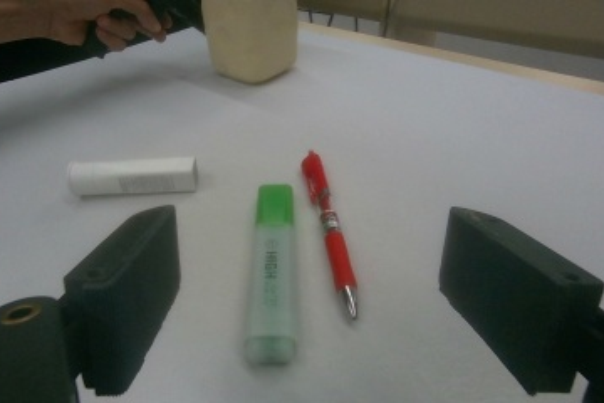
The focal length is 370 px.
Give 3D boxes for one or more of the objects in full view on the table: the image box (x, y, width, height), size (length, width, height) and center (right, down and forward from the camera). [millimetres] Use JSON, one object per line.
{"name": "green highlighter", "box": [245, 185, 52, 179], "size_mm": [116, 23, 16], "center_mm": [-15, 33, 205]}

